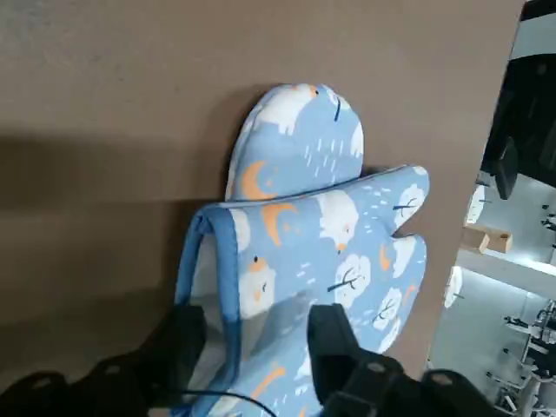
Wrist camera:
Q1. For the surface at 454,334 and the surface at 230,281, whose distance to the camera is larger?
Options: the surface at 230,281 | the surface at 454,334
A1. the surface at 454,334

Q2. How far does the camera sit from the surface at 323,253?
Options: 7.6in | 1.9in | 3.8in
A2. 7.6in

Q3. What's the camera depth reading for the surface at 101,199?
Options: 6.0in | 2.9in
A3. 6.0in

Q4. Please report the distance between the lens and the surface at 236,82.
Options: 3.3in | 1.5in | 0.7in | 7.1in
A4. 7.1in

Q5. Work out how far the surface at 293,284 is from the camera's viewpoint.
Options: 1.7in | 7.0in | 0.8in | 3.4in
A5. 7.0in

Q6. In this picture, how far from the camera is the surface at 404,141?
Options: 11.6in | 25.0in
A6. 11.6in

